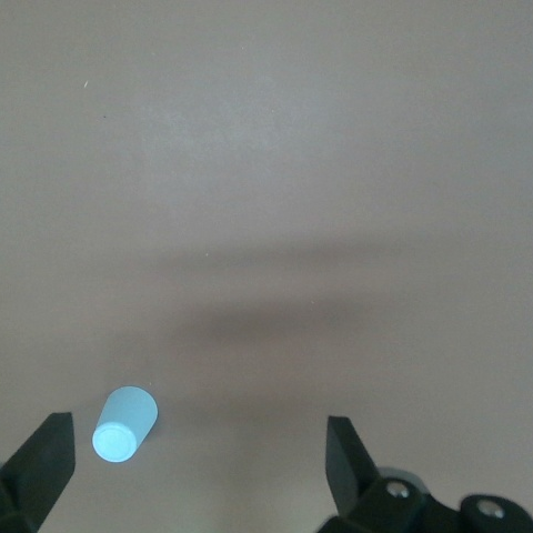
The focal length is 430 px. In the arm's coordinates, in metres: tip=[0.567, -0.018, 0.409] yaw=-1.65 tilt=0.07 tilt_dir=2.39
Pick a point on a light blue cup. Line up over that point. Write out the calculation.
Light blue cup: at (130, 413)
Where the gripper would land: (235, 260)
Offset right in the image ≈ -0.137 m
Offset up in the image ≈ -0.191 m
Image right, in the arm's axes = (cos(yaw), sin(yaw)) = (cos(-1.65), sin(-1.65)) = (-0.079, -0.997)
Image up, in the arm's axes = (-sin(yaw), cos(yaw)) = (0.997, -0.079)
Move = offset right × image right + offset up × image up = -0.137 × (-0.079, -0.997) + (-0.191) × (0.997, -0.079) = (-0.180, 0.152) m
New position = tip + move = (0.567, -0.018) + (-0.180, 0.152) = (0.387, 0.134) m
Length of the move = √((-0.180)² + 0.152²) = 0.236 m
Already lined up (within 0.02 m)? 0.236 ≥ 0.02, so no
